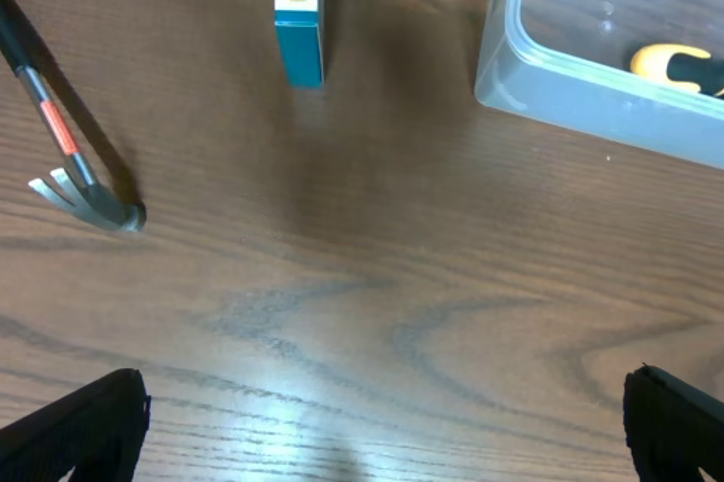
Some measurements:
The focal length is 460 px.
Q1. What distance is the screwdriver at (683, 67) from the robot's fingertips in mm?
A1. 300

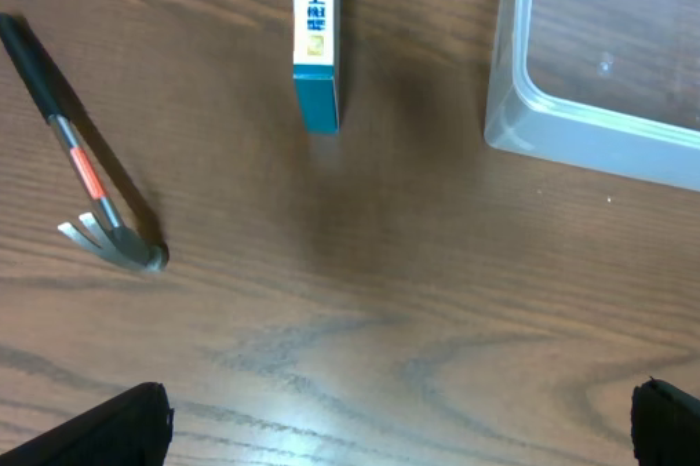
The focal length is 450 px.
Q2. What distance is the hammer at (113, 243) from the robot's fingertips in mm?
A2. 217

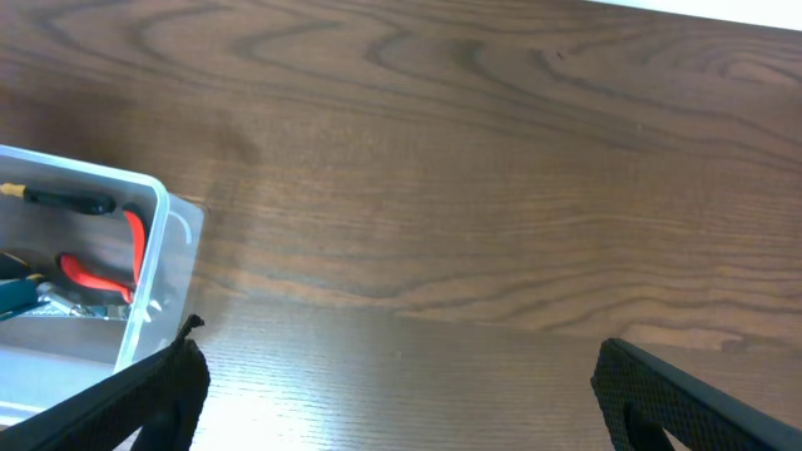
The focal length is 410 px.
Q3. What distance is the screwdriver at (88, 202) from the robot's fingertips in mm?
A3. 397

